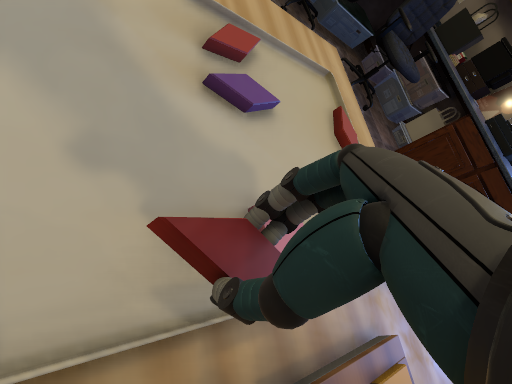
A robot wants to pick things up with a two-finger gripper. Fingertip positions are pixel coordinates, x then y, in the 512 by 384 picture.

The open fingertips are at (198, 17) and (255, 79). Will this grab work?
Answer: Yes

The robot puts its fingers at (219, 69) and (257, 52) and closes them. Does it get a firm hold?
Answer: No

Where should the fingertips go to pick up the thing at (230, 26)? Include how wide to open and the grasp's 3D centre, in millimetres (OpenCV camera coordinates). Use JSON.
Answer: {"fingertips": [[212, 25], [250, 66]], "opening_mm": 58, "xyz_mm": [-27, -161, 321]}

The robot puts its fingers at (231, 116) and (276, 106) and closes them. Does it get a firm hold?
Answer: No

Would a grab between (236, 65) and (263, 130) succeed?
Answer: Yes

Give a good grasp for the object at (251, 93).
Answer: [[230, 72], [255, 120]]

